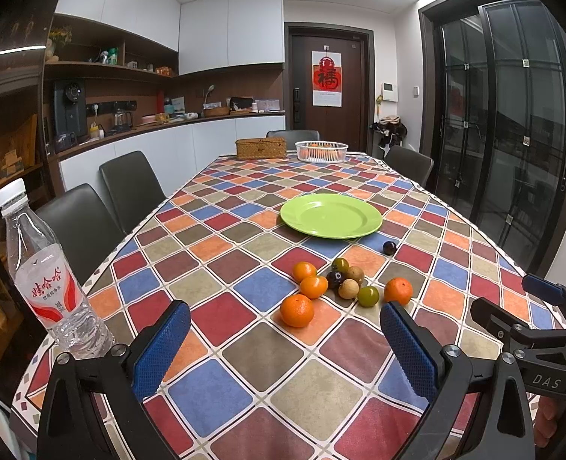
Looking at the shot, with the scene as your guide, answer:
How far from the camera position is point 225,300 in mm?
299

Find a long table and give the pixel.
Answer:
[228,391]

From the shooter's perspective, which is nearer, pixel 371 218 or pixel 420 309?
pixel 420 309

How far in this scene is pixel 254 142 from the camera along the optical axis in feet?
3.58

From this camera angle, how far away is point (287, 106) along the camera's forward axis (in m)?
2.16

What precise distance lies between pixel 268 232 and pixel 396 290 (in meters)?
0.27

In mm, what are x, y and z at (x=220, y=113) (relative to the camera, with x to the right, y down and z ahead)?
(-611, -1147, 2012)

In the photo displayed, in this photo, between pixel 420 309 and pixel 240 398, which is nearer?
pixel 240 398

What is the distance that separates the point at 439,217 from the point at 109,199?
1.33 metres

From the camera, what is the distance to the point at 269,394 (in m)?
0.18

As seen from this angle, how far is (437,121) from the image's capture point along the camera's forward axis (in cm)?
157.1

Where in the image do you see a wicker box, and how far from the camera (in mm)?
(261, 148), 1108 mm

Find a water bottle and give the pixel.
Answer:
[48,278]

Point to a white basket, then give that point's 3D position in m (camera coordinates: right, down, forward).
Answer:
[321,151], at (0.175, -0.363, 1.016)

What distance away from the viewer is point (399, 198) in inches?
24.87

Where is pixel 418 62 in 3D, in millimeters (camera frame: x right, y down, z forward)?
(1263, -1585, 1460)

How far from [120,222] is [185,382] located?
962 millimetres

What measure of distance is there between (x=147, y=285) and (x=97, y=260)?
1.778 feet

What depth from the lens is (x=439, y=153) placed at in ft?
5.54

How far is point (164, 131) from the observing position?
1427mm

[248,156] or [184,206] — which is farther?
[248,156]
